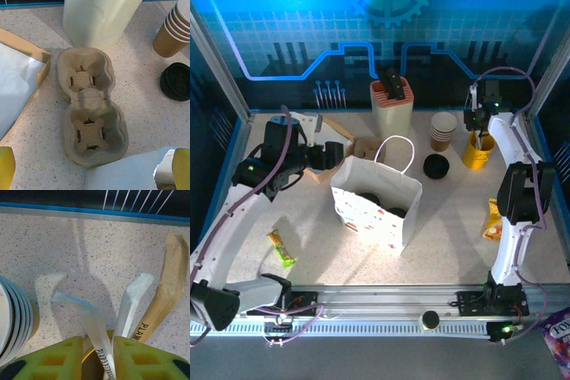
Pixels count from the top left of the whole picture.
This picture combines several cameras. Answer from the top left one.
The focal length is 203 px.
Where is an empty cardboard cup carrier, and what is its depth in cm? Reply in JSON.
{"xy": [87, 105], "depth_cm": 34.2}
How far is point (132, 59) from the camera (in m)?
0.514
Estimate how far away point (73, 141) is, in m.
0.311
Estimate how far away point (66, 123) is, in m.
0.319
